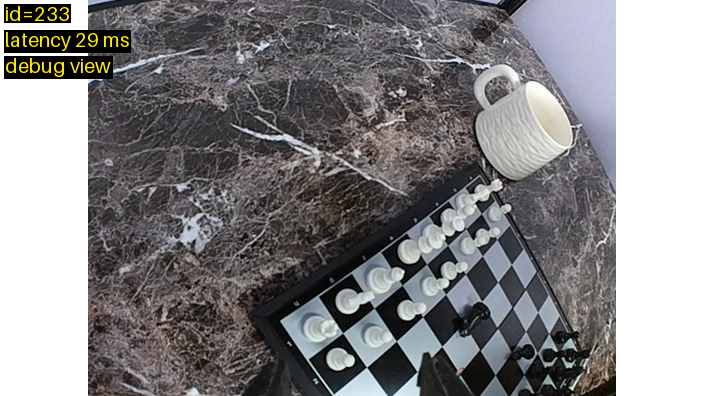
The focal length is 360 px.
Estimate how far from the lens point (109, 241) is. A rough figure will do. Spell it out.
Twenty centimetres.
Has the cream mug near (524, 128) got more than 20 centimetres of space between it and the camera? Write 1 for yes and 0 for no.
1
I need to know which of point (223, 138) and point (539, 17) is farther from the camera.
Point (539, 17).
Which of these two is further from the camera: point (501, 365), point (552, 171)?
Point (552, 171).
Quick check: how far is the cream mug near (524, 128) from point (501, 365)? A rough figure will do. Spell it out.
Twenty-four centimetres.
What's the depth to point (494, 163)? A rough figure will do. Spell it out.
Forty centimetres.
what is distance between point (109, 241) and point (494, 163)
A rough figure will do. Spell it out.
Thirty-nine centimetres.
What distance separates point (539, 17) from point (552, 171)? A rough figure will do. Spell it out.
Forty-three centimetres.
